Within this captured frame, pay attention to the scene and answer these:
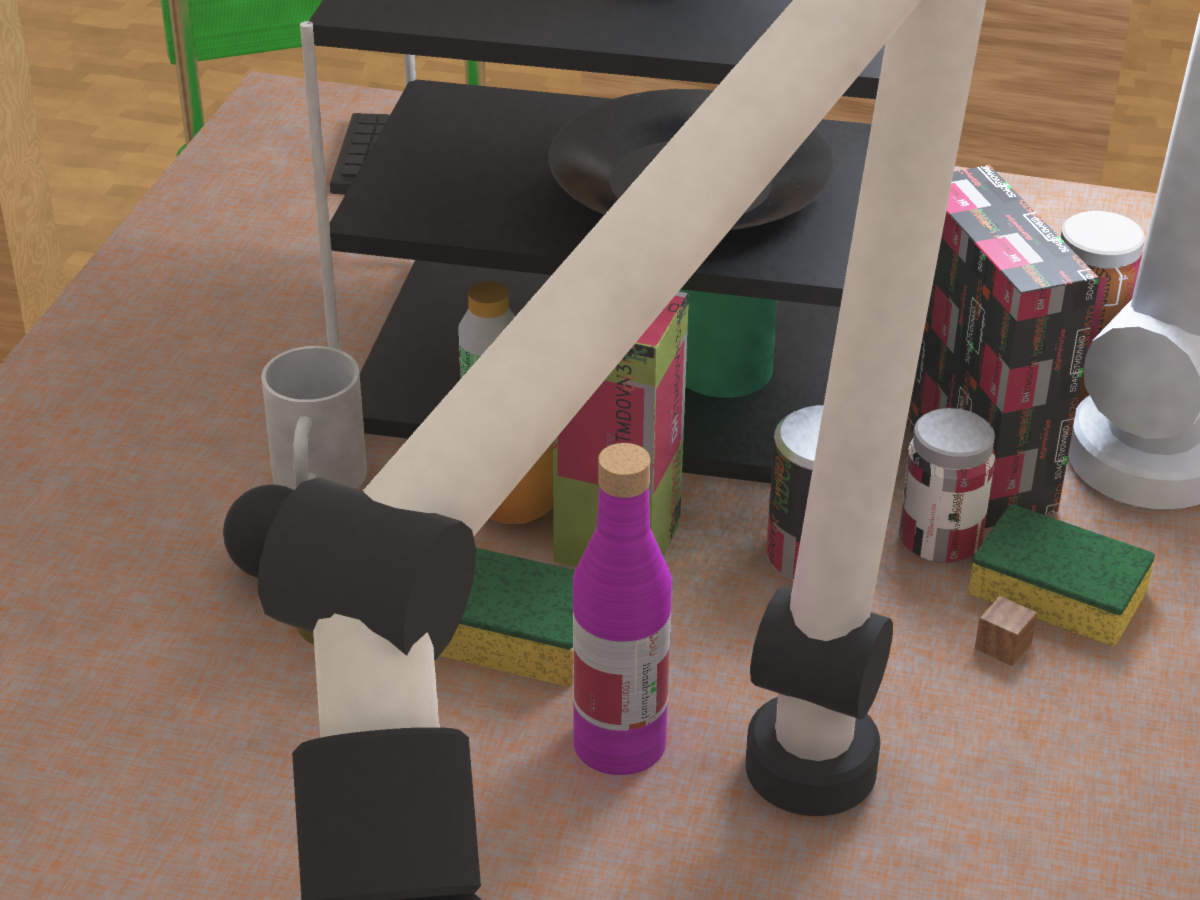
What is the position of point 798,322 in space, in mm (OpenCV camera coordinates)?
(162, -104, 1730)

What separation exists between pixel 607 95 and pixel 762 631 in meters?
2.371

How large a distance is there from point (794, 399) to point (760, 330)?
0.065 meters

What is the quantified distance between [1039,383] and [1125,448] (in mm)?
129

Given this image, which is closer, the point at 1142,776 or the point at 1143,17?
the point at 1142,776

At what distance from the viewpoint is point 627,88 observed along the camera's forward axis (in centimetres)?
351.7

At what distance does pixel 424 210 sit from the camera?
1.551m

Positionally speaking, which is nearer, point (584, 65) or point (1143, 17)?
point (584, 65)

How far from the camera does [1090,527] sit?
60.95 inches

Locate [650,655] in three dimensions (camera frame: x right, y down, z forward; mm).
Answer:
(31, 125, 1293)

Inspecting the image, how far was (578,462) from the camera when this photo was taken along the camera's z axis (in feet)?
4.759

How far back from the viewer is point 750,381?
164.4 centimetres

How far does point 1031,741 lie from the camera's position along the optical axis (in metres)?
1.375

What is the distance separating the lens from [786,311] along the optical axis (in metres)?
1.743

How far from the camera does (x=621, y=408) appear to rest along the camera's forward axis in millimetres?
1410

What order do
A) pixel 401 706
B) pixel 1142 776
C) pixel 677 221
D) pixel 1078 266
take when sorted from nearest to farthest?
1. pixel 401 706
2. pixel 677 221
3. pixel 1142 776
4. pixel 1078 266

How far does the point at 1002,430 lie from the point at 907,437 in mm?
149
